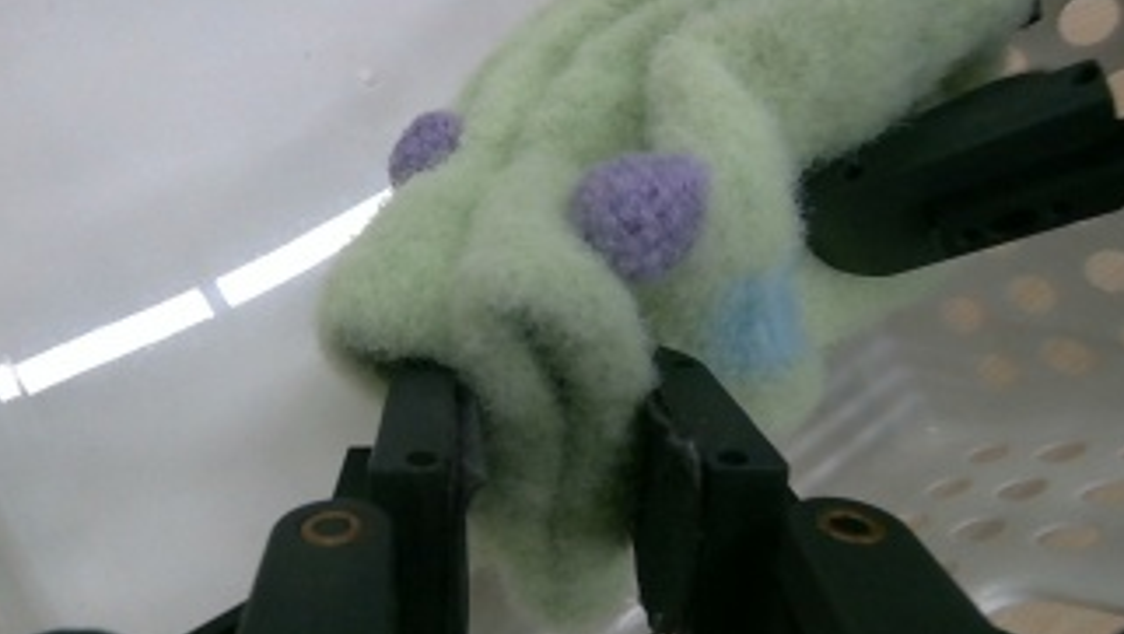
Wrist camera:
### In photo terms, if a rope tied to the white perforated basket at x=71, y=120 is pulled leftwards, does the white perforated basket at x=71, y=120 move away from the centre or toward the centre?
away from the centre

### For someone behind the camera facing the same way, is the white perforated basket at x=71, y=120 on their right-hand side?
no

